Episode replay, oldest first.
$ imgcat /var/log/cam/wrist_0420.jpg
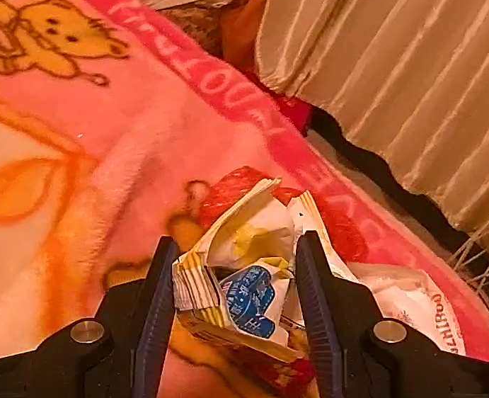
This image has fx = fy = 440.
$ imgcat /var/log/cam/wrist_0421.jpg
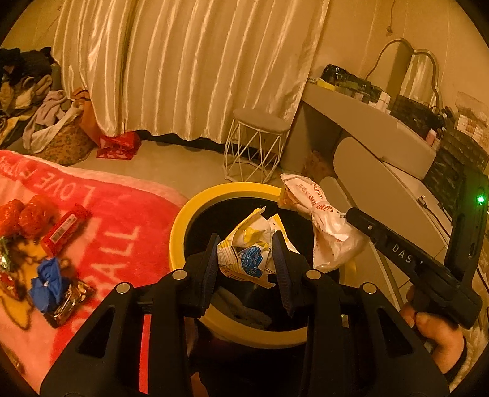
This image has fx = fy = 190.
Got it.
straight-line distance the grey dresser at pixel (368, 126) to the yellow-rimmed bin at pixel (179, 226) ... 646mm
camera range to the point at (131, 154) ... 1188mm
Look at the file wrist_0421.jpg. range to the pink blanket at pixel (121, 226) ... 228mm
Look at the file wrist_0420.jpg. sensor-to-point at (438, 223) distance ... 1508mm
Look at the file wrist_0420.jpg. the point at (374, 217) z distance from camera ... 444mm
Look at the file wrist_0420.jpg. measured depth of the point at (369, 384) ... 69mm
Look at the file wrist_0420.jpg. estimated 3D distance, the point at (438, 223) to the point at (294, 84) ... 748mm
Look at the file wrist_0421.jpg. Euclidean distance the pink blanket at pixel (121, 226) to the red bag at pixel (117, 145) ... 1258mm
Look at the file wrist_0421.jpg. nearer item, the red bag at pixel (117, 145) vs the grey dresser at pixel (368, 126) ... the grey dresser
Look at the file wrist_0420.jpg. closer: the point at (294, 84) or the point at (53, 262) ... the point at (53, 262)
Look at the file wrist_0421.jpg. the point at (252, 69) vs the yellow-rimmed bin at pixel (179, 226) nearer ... the yellow-rimmed bin at pixel (179, 226)
